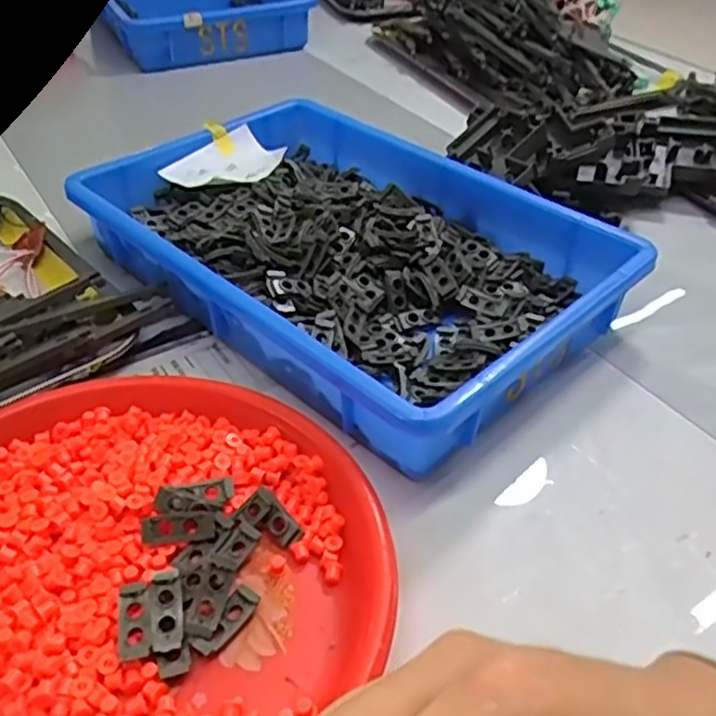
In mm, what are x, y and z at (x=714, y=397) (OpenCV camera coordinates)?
(232, 26, 469)

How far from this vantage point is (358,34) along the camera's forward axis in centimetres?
102.6

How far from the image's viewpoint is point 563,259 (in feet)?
1.763

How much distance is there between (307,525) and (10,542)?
0.145 metres

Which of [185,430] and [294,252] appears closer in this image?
[185,430]

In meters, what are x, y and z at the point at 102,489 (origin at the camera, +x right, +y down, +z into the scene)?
(-0.134, 0.069, 0.379)

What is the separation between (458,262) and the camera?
523 mm

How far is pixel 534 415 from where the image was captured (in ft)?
1.478

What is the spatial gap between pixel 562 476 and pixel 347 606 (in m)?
0.151

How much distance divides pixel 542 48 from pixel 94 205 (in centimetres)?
52.7

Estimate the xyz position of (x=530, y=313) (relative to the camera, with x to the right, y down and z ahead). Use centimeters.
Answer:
(11.6, -3.0, 48.8)

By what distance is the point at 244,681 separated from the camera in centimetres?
31.6

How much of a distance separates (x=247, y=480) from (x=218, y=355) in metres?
0.128

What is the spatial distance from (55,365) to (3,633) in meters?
0.180

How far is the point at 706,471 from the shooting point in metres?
0.421

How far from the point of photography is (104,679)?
1.017 ft

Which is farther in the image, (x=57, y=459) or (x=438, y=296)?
(x=438, y=296)

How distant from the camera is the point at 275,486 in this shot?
1.277ft

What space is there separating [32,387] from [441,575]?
0.880ft

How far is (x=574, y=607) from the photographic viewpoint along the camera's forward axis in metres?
0.353

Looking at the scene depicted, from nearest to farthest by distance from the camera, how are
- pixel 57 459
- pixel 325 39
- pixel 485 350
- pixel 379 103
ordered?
pixel 57 459 → pixel 485 350 → pixel 379 103 → pixel 325 39

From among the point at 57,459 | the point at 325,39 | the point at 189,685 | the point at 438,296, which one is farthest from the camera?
the point at 325,39

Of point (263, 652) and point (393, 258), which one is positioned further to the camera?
point (393, 258)
